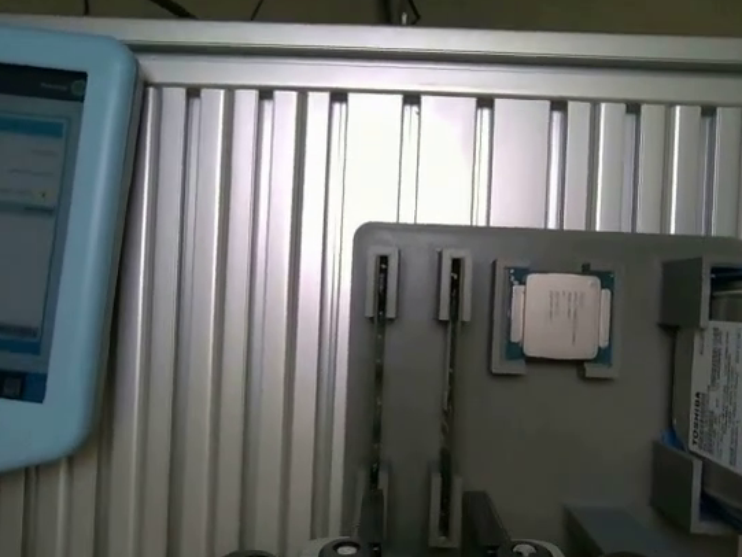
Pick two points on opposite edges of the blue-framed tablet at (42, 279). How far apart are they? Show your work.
True span ≈ 21.1 cm
Edges: (42, 30), (42, 461)
Span in pixels = 461 - 30 = 431 px
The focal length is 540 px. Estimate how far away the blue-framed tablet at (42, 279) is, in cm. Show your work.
Depth = focal length × true span / span in pixels = 540 × 21.1 / 431 = 26.4 cm
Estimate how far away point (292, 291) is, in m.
0.294
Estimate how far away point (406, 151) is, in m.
0.295
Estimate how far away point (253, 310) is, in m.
0.295
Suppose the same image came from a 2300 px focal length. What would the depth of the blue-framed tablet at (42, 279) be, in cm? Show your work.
Depth = focal length × true span / span in pixels = 2300 × 21.1 / 431 = 112.6 cm
